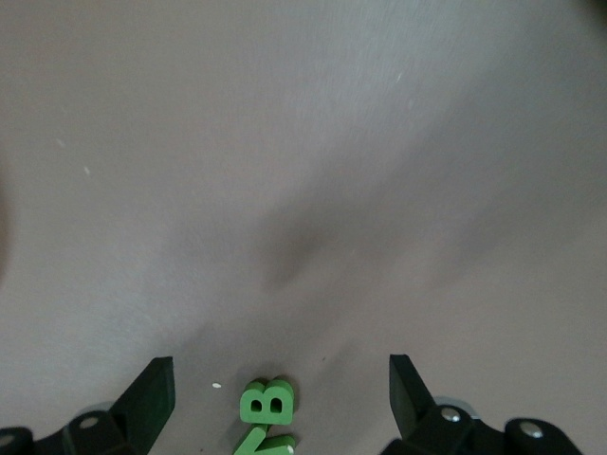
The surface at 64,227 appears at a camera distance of 0.209 m.
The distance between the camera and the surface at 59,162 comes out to 0.203 m.
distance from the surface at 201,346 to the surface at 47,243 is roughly 0.108 m
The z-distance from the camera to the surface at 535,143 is 0.192 m.
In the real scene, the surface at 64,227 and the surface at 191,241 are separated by 0.074 m, point to point.
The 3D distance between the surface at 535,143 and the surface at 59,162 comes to 0.259 m.
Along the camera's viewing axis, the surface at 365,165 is 0.197 m out.
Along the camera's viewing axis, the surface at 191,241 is 0.208 m out.
